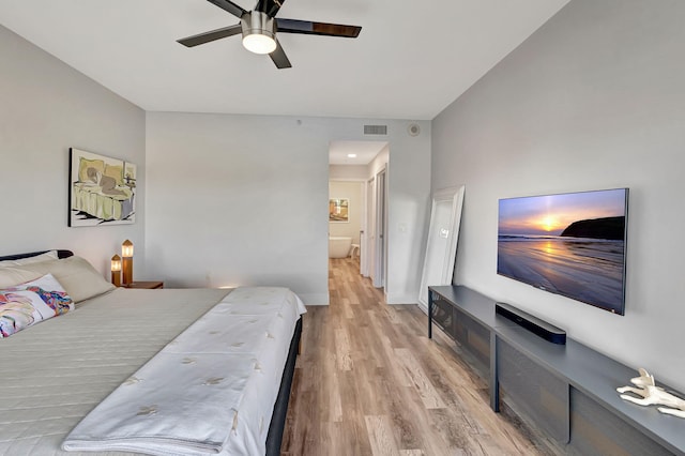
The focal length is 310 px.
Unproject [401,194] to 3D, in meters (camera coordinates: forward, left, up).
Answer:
(4.56, -0.87, 0.49)

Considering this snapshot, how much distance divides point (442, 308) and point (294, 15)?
9.35 ft

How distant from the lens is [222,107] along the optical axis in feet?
13.3

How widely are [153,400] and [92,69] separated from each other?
11.1 ft

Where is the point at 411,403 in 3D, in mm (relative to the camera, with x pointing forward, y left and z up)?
(2197, -487, -1233)

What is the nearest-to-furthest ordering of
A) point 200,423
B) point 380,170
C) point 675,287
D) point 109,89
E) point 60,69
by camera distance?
point 200,423 < point 675,287 < point 60,69 < point 109,89 < point 380,170

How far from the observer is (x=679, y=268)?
4.66ft

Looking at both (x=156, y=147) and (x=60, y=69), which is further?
(x=156, y=147)

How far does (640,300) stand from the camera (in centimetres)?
157

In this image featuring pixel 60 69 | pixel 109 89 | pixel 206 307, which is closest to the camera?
pixel 206 307

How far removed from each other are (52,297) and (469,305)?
121 inches

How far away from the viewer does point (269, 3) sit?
5.92 feet

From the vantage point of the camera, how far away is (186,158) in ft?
14.1

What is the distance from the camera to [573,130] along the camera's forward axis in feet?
6.58

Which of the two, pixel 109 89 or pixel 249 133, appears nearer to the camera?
pixel 109 89

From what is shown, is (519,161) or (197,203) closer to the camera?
(519,161)

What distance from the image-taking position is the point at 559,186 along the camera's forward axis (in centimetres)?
212

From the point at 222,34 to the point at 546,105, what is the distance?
226 centimetres

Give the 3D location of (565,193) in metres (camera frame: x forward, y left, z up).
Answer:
(2.03, -1.45, 0.23)

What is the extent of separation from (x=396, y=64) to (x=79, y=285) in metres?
3.21

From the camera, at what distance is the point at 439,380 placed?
8.20 feet

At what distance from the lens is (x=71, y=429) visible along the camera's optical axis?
98 centimetres

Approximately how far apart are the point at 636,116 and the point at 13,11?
156 inches
